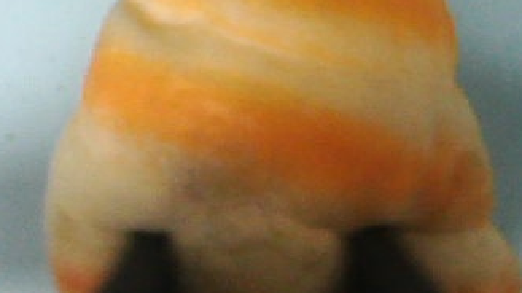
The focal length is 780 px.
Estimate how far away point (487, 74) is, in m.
0.156
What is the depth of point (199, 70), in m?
0.102
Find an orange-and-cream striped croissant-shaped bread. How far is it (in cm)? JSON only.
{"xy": [276, 107], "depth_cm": 10.1}
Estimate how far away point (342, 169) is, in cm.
10.1
